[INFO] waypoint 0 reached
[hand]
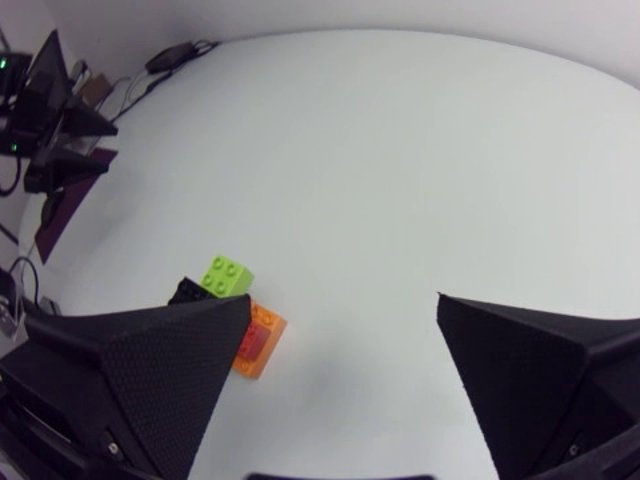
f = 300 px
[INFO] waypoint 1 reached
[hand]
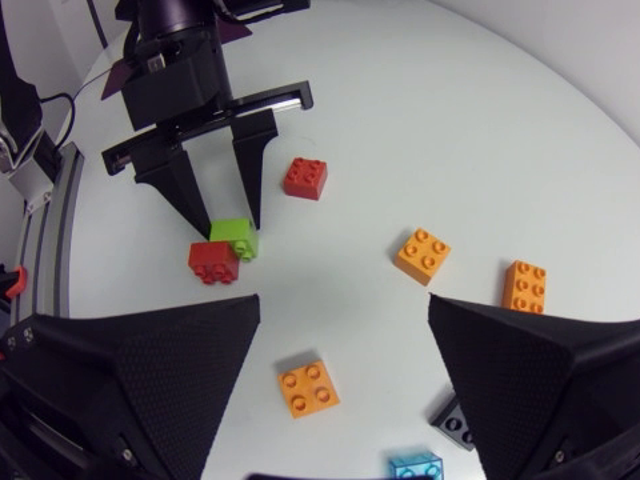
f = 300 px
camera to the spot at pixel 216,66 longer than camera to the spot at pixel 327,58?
No.
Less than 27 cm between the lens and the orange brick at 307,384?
Yes.
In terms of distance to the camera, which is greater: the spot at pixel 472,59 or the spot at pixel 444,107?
The spot at pixel 472,59.
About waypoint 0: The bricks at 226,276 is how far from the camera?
22.8 cm.
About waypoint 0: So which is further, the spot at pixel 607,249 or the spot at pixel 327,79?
The spot at pixel 327,79.
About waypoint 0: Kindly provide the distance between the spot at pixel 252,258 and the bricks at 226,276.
10.1 cm.
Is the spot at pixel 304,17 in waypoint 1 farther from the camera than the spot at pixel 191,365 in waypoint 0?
Yes.
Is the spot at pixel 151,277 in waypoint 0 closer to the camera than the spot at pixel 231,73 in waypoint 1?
Yes.
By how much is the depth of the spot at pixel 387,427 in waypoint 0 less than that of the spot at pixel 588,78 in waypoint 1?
14.8 cm.
